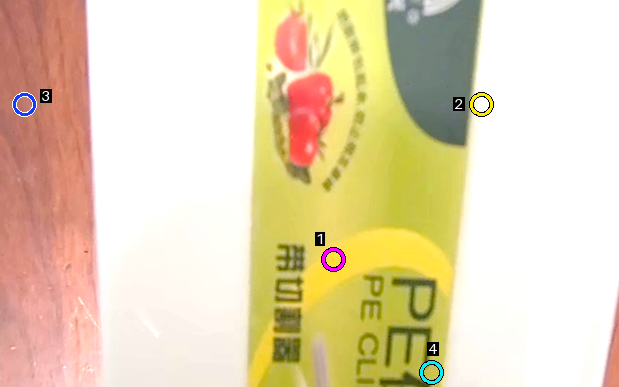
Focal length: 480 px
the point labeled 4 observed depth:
6.6 centimeters
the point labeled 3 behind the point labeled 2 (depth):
9.0 centimeters
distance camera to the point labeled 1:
6.4 centimeters
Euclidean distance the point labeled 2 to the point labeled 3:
14.0 centimeters
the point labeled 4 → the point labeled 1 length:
2.1 centimeters
